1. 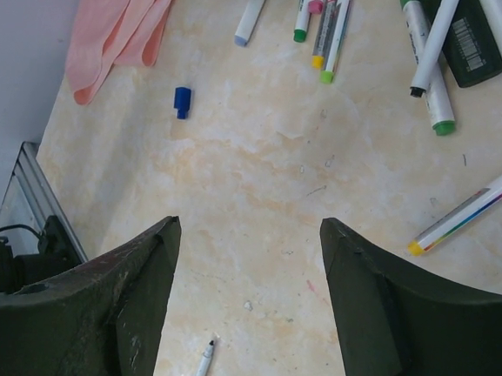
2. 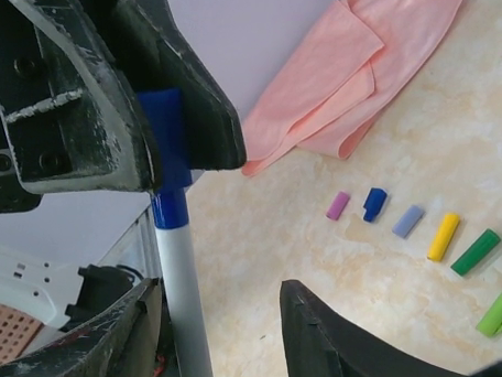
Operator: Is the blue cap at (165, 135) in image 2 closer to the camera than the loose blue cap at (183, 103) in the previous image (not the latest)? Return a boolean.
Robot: true
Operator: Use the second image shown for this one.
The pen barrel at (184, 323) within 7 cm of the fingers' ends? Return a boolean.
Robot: true
